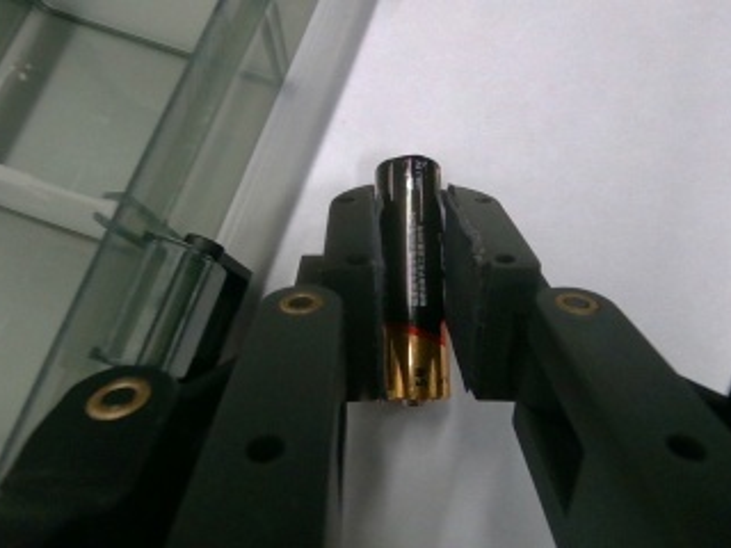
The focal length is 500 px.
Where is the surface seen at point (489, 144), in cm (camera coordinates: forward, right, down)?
(11.7, 3.0, -3.1)

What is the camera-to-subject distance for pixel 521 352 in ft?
0.265

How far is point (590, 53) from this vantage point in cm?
12.3

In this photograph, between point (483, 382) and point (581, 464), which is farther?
point (483, 382)

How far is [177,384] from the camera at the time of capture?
0.063 m

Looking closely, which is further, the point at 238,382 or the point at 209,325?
the point at 209,325

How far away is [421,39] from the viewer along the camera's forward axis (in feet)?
0.405

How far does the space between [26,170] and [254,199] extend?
0.052 m

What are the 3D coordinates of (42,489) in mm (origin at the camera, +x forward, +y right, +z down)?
(48, -31, 21)

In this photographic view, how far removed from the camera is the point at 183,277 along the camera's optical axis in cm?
7.8

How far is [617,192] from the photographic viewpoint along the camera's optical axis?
0.115 metres

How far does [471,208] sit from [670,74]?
0.251 ft

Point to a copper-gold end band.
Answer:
(412,275)

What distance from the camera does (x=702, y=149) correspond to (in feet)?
0.387

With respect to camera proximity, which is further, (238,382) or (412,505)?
(412,505)

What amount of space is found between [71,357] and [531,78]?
0.374 ft

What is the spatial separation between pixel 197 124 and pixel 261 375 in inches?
1.61

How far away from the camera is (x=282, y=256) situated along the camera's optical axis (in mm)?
111
